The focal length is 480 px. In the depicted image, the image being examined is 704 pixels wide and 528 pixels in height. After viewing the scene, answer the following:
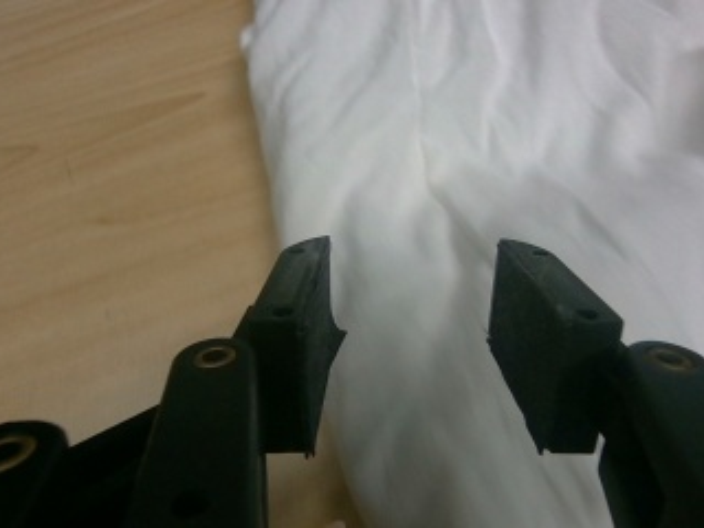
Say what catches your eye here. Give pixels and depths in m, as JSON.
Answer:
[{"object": "white cloth", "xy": [520, 133], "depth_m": 0.198}]

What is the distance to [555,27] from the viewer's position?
229 millimetres

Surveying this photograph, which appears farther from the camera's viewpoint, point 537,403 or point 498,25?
point 498,25

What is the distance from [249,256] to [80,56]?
150 millimetres

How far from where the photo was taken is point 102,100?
0.22 meters

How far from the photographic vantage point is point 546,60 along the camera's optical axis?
21.8 centimetres

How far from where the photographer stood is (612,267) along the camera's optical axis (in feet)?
0.54

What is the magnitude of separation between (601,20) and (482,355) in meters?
0.19

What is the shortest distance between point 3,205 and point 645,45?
11.32 inches

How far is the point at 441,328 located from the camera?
0.15m

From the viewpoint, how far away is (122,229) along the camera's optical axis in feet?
0.59

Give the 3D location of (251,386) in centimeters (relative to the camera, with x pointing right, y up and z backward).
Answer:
(-1.4, -1.7, -6.6)

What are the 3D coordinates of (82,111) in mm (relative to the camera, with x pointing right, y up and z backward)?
(-119, 68, -215)

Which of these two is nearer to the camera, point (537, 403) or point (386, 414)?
point (537, 403)

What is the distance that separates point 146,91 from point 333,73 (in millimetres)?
85

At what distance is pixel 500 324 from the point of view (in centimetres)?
10.1

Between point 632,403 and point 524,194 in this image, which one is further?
point 524,194

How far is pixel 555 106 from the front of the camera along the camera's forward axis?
0.666ft
